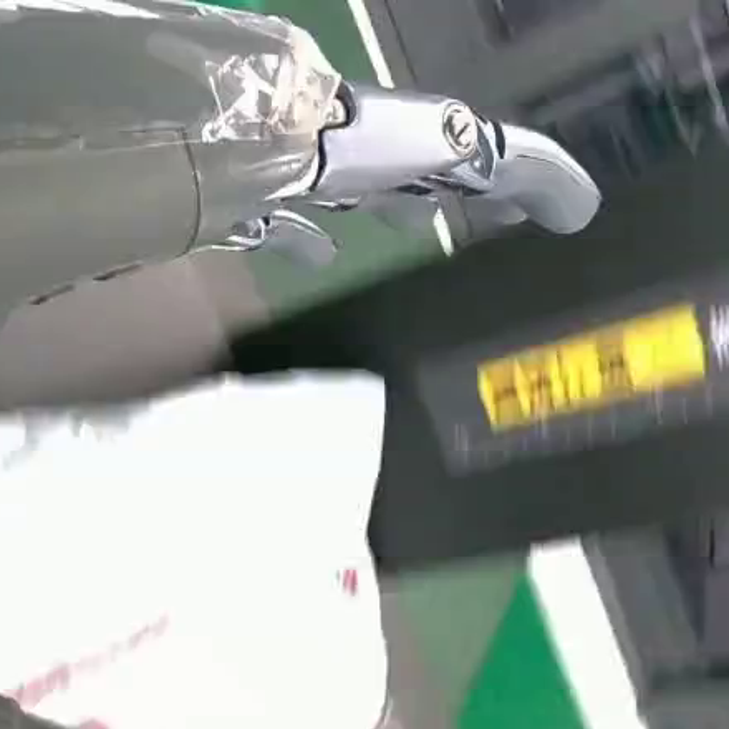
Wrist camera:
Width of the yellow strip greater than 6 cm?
no

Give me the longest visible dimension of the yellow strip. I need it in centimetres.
Roughly 8.7 cm.

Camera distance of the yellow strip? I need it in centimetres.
It's roughly 26.5 cm from the lens.

